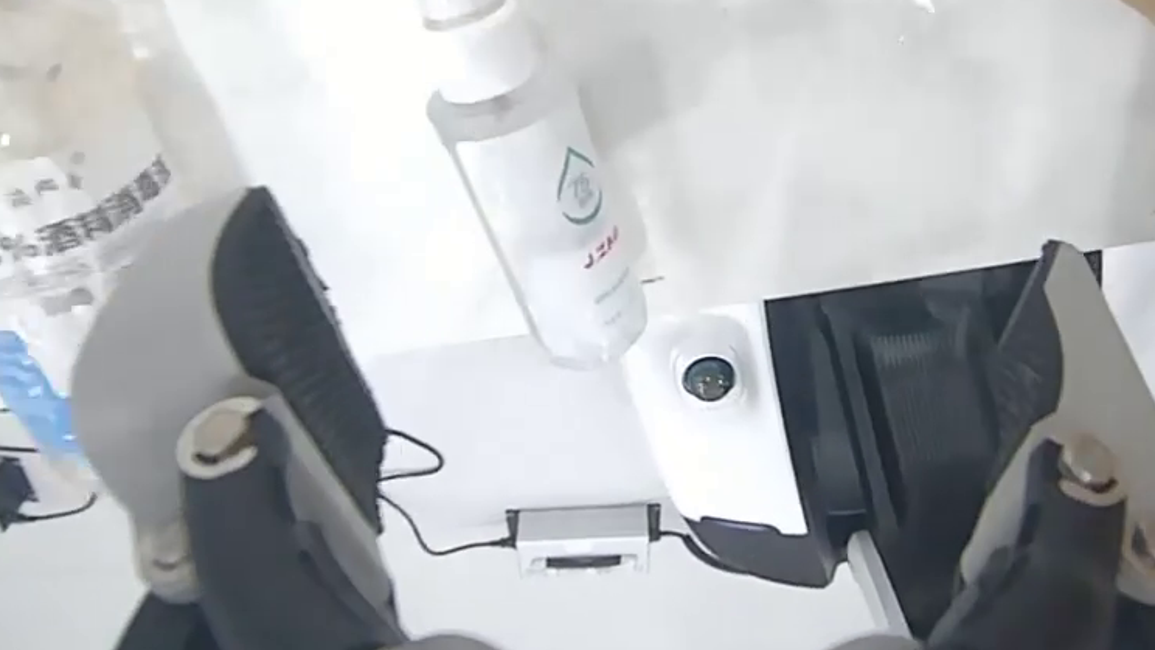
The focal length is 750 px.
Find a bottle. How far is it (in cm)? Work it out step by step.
Position in the image: (508, 118)
Edges: (452, 156), (580, 103)
Apparent size = √((580 - 452)² + (156 - 103)²) = 139 px
True size ≈ 3.7 cm
Depth = focal length × true size / apparent size = 750 × 3.7 / 139 = 20.0 cm
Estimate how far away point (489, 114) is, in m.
0.194
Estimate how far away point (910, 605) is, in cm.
70.2
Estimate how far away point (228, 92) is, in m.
0.218
